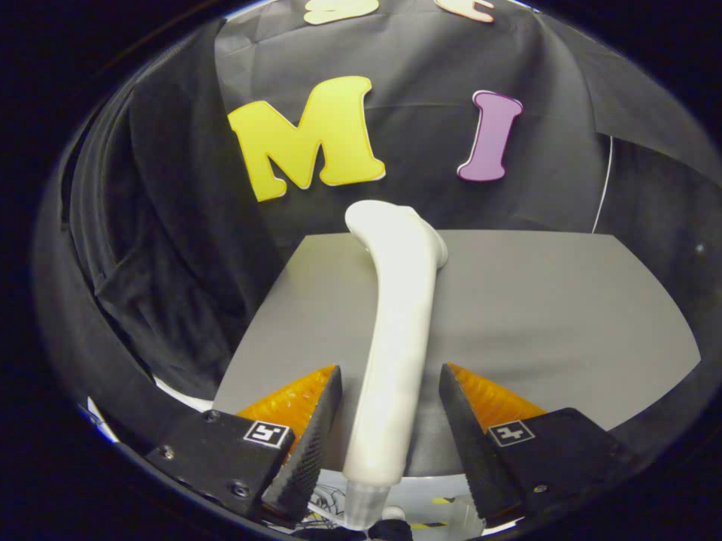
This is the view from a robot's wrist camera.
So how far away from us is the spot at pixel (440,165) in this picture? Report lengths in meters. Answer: 0.572 meters
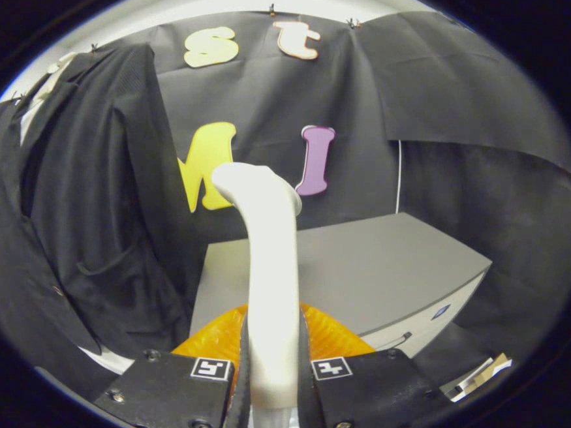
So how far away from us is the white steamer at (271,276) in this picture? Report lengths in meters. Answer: 0.122 meters
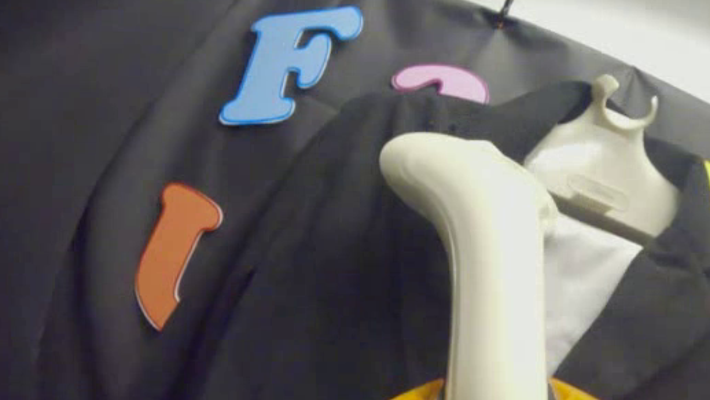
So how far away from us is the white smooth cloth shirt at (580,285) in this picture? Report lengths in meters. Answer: 0.215 meters
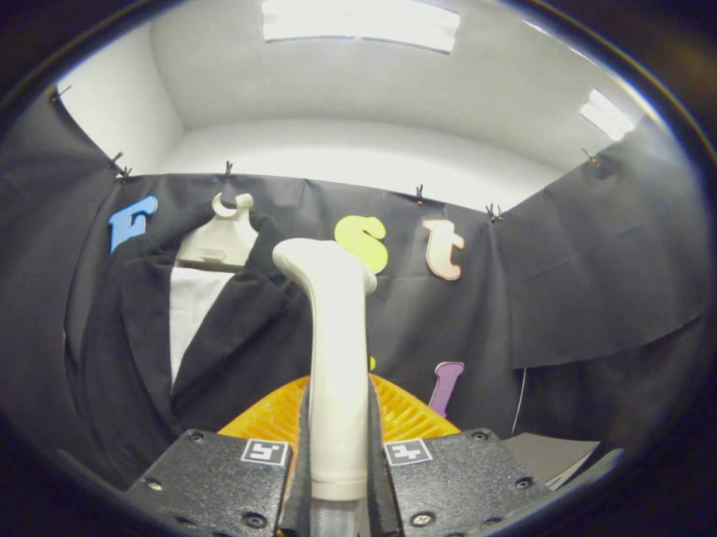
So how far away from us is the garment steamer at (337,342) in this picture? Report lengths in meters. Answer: 0.121 meters
